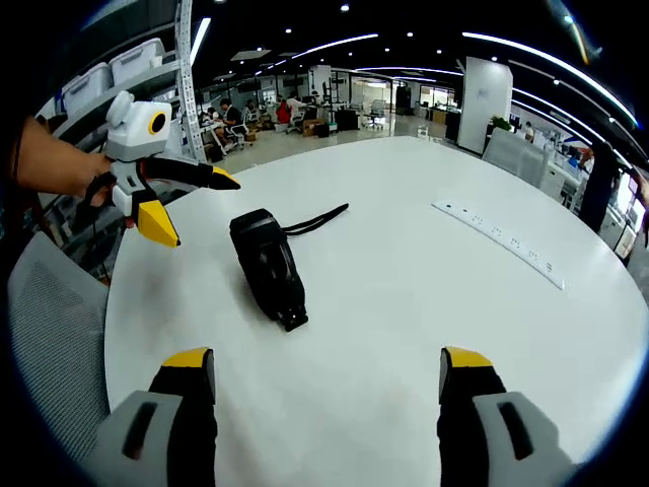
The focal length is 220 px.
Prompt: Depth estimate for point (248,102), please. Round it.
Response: 176 inches

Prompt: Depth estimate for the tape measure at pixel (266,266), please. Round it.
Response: 7 inches

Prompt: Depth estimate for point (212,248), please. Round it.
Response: 11 inches

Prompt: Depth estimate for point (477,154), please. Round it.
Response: 147 inches

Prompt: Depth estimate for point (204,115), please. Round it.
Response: 124 inches

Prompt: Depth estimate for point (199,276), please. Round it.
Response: 10 inches

